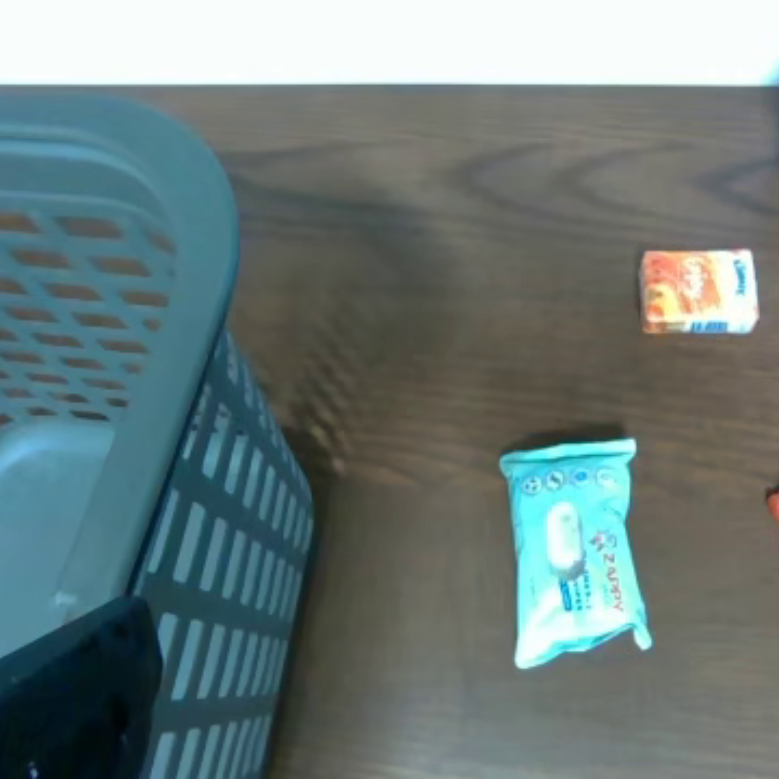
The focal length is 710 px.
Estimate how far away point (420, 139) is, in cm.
57.7
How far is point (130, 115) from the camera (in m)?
0.22
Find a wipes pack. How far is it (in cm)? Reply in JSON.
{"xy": [581, 606], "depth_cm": 39.2}
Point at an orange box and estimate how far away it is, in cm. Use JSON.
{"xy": [695, 282], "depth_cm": 47.7}
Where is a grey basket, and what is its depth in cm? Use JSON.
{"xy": [42, 464], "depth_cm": 46.0}
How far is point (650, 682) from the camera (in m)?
0.41
